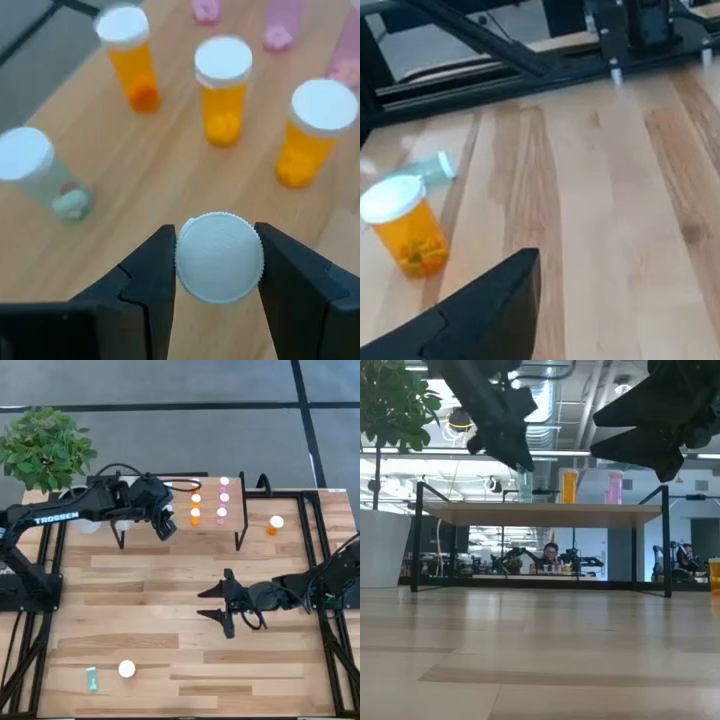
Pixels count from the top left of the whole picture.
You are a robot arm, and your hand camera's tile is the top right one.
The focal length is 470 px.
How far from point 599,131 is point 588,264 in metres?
0.18

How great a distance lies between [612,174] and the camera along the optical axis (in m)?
0.41

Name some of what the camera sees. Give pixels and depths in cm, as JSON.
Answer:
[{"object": "orange bottle", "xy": [405, 222], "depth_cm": 33.8}, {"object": "teal bottle", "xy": [437, 168], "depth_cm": 46.0}]

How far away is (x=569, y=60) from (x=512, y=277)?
0.52 metres

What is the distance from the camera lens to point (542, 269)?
33.8 centimetres

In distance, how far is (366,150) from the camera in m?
0.57

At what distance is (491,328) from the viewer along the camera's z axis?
71 millimetres

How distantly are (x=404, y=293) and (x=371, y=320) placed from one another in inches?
1.09

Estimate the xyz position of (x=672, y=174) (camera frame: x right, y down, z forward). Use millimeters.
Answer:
(112, -5, 386)

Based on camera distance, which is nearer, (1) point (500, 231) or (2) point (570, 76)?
(1) point (500, 231)

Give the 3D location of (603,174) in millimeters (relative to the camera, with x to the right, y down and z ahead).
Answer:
(57, -5, 412)

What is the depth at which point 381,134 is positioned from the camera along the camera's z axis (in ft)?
1.95

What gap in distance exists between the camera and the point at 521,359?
88 millimetres

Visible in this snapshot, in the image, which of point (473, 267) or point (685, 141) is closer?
point (473, 267)

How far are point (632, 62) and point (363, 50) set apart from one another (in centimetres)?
32.1

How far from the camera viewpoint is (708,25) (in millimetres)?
566

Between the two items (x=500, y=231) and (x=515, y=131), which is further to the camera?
(x=515, y=131)

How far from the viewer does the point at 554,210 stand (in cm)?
38.9
